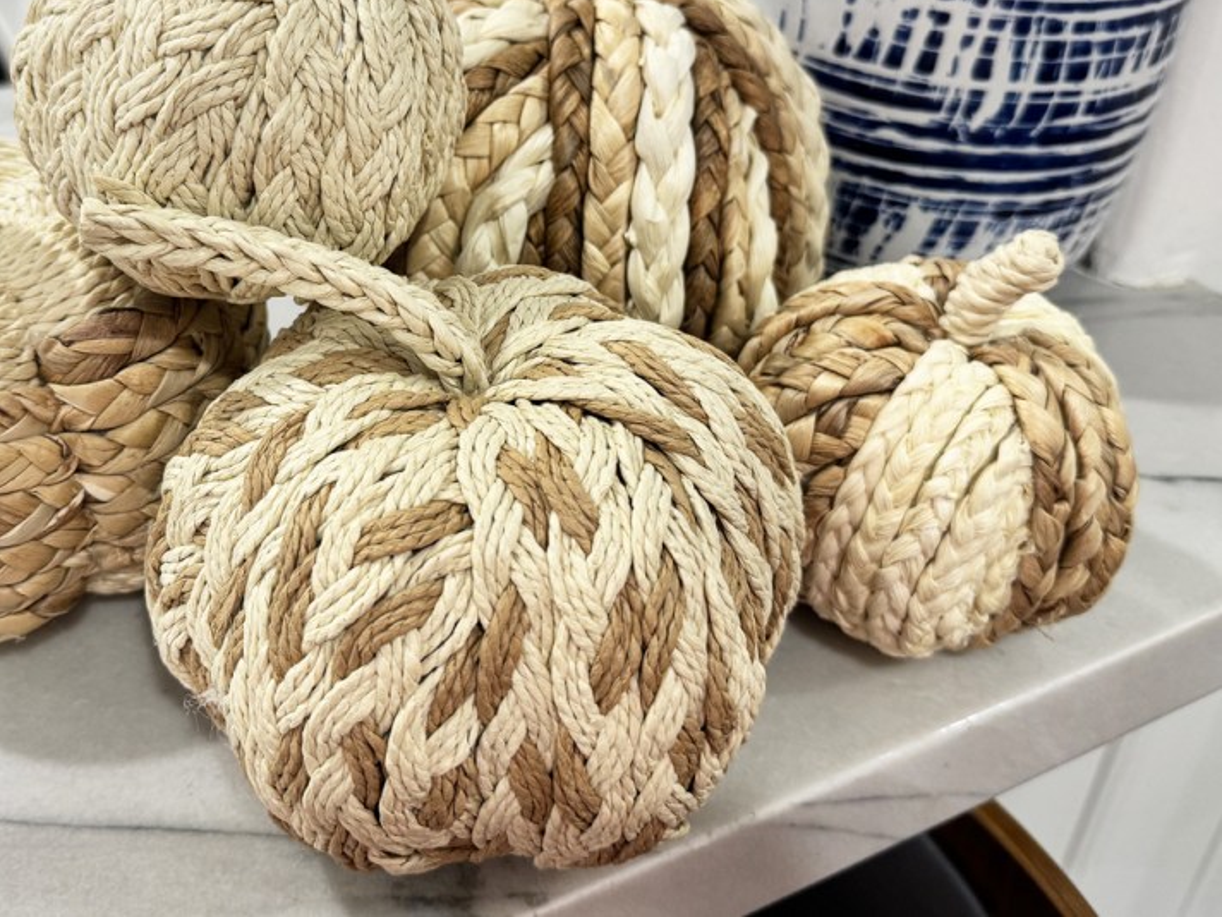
1. is the cream braided pumpkin at (467, 558) over 7 centimetres wide
Answer yes or no.
yes
2. From the camera, how far is the tan striped pumpkin at (623, 127) (cm)?
roughly 53 centimetres
3. What depth would a depth sensor at the camera report for the cream braided pumpkin at (467, 558) (cm)?
roughly 42 centimetres
4. Okay, and how long is the braided rope stem at (284, 272) (cm)?
roughly 11 centimetres
5. Guess how far the braided rope stem at (284, 272) is from the lens. Use cm.
roughly 45 centimetres
